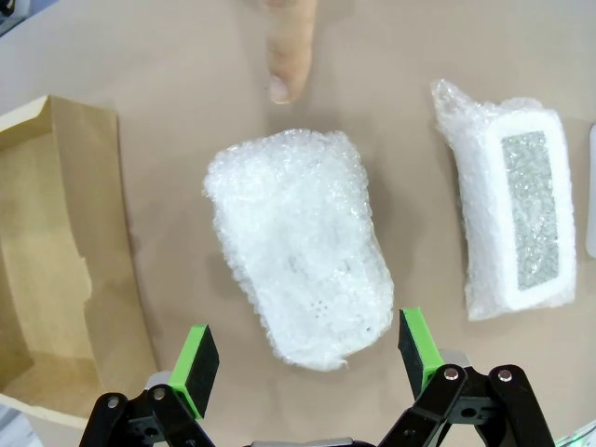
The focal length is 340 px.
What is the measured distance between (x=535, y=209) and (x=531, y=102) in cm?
8.6

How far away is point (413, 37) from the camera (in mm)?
231

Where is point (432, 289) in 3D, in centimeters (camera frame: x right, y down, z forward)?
(10.7, 4.9, 26.0)

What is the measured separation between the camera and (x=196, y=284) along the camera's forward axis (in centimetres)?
26.4

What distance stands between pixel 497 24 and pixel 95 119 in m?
0.343

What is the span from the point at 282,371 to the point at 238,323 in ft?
0.187

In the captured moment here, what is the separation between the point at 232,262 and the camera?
0.201m

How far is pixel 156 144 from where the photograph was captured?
0.816 feet

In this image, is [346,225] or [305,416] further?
[305,416]

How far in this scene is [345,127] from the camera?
24.4 centimetres

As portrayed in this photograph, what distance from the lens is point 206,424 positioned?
286 millimetres

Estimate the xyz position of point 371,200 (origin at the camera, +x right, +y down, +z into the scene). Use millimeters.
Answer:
(53, -21, 251)

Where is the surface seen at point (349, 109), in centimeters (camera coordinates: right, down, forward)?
(3.6, -9.0, 24.1)

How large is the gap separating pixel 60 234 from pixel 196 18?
0.227m

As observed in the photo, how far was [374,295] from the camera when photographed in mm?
204

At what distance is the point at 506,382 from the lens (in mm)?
82

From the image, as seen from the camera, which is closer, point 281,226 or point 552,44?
point 281,226

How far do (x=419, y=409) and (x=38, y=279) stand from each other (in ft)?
1.152

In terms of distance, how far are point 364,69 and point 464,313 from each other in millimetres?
217

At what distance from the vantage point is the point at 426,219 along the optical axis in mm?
252
